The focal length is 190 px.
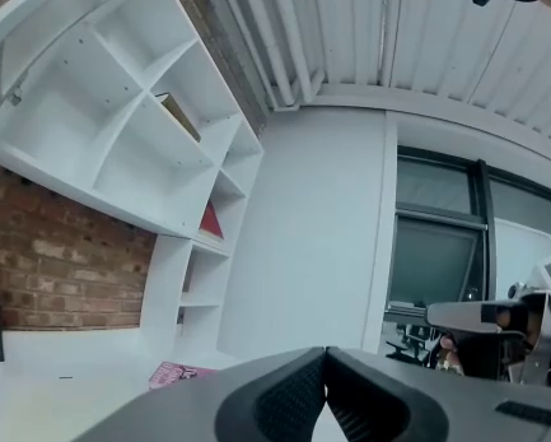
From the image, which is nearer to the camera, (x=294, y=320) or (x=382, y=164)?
(x=294, y=320)

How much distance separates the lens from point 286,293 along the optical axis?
1112 mm

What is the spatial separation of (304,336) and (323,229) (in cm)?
67.0

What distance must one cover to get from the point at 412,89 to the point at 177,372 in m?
2.383

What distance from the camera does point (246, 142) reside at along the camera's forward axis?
1.111 m

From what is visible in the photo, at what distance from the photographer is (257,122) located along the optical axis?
1.652 meters

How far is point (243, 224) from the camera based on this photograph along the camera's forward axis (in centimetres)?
140.7

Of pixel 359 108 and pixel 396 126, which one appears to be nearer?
pixel 396 126

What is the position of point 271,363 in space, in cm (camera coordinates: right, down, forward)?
(-0.5, 6.7, 7.7)

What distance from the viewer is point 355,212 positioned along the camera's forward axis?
1166mm

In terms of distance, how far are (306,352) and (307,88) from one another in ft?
5.276

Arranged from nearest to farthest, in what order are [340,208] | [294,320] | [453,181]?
1. [294,320]
2. [340,208]
3. [453,181]

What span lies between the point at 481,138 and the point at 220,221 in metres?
2.122

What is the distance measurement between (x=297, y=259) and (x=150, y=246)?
801 millimetres

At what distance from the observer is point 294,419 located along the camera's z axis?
0.199ft

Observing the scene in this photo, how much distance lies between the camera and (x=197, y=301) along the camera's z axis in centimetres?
82.0

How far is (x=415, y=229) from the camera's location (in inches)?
51.11

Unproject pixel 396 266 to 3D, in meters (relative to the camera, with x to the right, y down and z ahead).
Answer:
(0.934, 0.339, 1.271)

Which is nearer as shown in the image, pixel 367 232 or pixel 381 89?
pixel 367 232

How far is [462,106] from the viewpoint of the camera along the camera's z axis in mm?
1114

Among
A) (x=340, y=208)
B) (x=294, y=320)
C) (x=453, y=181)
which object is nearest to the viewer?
(x=294, y=320)

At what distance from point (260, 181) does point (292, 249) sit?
60.6cm

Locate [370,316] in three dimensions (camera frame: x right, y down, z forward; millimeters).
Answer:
(529, 538, 907)
